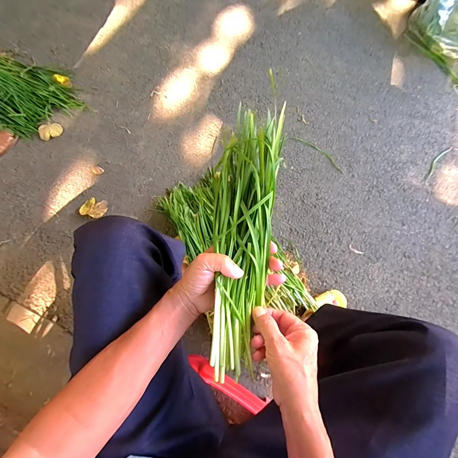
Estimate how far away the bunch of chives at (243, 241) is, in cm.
35.0
